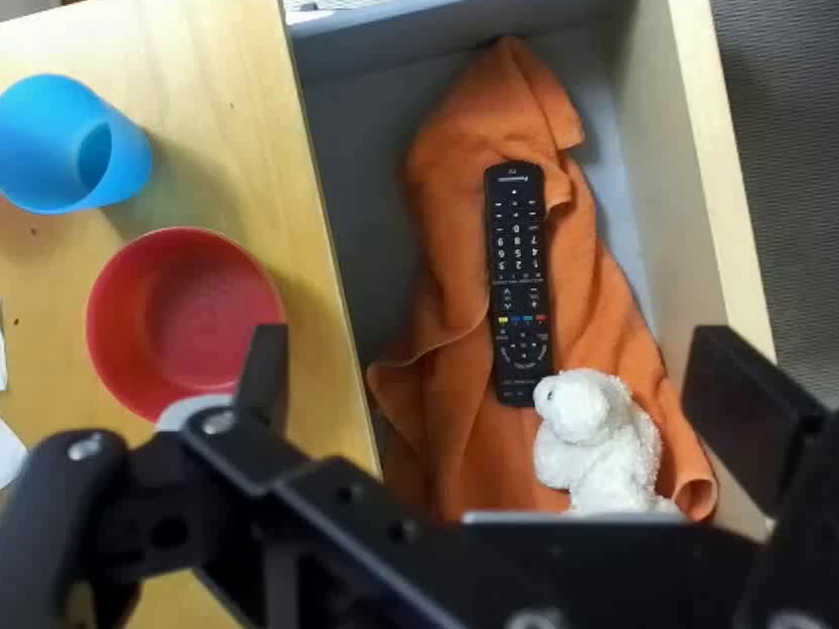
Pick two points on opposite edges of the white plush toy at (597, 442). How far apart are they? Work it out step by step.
True size ≈ 9.9 cm
Edge pixels: (534, 444), (660, 441)
Size in pixels = √((660 - 534)² + (444 - 441)²) = 126 px
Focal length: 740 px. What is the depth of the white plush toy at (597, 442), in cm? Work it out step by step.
Distance = focal length × true size / size in pixels = 740 × 9.9 / 126 = 58.1 cm
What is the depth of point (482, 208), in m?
0.653
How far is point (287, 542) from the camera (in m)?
0.092
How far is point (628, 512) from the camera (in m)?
0.563
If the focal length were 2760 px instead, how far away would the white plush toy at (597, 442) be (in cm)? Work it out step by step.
Distance = focal length × true size / size in pixels = 2760 × 9.9 / 126 = 216.9 cm
